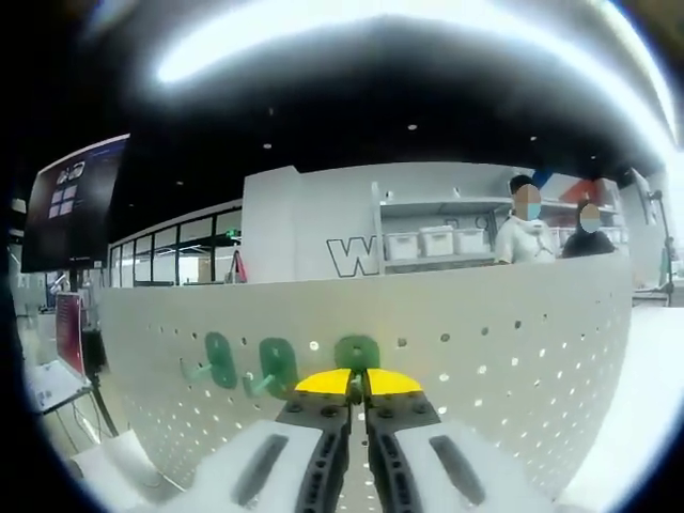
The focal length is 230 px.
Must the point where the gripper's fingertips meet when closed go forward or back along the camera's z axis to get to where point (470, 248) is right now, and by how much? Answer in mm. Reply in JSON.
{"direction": "forward", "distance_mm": 1848}

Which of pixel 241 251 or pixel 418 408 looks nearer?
pixel 418 408

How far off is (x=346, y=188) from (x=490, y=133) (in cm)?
202.1

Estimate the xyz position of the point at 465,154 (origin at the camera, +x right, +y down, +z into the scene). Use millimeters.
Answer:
(1505, -1478, 2578)

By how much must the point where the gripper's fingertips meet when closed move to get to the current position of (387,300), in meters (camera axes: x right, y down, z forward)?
(0.006, -0.034, -0.004)

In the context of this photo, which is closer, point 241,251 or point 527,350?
point 527,350

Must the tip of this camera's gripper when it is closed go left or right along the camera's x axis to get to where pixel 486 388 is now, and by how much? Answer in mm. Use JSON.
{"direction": "right", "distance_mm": 74}

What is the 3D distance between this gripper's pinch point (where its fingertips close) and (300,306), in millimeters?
52

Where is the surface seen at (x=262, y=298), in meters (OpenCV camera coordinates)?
(-0.058, 0.023, 0.132)

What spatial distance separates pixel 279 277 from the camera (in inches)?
101.86

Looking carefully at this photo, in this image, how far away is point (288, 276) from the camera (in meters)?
2.580

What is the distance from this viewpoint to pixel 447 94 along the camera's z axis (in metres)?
1.641

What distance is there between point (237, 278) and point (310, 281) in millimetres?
2722

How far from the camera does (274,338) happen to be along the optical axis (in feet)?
0.424

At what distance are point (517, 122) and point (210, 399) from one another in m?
3.209

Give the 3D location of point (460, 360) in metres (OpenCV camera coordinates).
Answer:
(0.063, 0.059, 0.116)

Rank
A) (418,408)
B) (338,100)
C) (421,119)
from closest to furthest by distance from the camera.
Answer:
(418,408) < (338,100) < (421,119)

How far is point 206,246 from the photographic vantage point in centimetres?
352.7

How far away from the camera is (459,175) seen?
8.697 ft

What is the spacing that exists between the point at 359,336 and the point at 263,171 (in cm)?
322.6

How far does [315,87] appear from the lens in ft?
5.197

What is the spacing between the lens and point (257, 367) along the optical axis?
12.9cm

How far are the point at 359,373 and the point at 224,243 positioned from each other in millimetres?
4097

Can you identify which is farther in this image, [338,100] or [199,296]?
[338,100]

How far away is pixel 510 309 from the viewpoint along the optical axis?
115 mm

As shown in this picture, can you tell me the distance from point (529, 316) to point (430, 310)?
0.073 metres

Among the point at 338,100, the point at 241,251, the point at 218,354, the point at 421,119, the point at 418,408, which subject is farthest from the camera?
the point at 241,251
